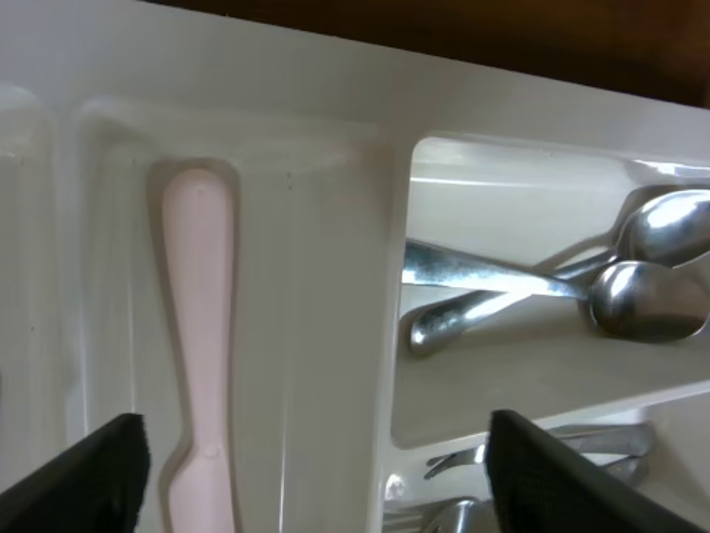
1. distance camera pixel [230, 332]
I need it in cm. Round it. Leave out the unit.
17
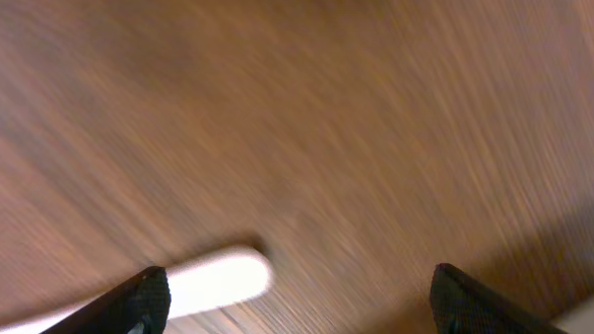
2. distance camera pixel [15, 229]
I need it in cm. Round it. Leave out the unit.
13
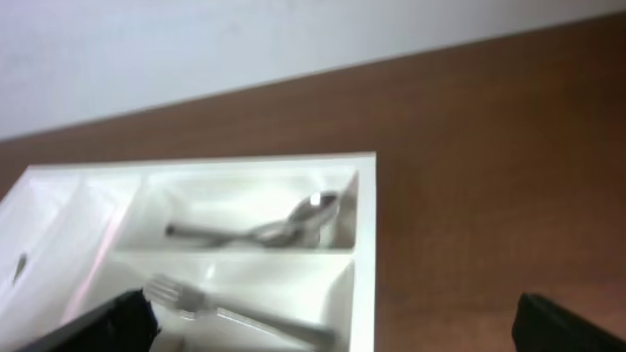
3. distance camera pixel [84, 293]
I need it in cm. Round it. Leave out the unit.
35
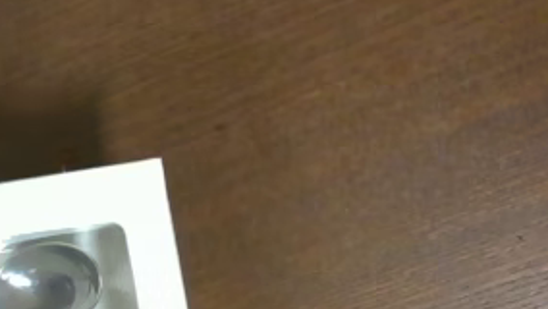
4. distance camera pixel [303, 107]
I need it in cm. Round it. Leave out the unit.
28
